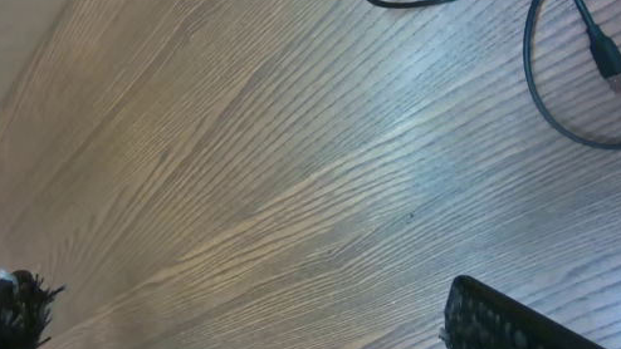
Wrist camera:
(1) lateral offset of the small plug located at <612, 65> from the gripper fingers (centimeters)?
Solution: Right 24.6 centimeters
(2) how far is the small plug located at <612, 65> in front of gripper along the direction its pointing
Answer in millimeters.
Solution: Around 203 millimeters
